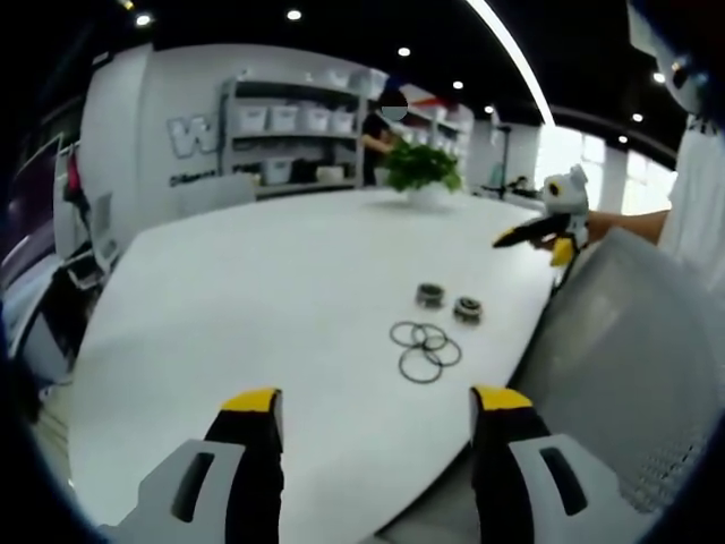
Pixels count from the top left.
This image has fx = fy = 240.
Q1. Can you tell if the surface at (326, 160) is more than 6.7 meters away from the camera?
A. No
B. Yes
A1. A

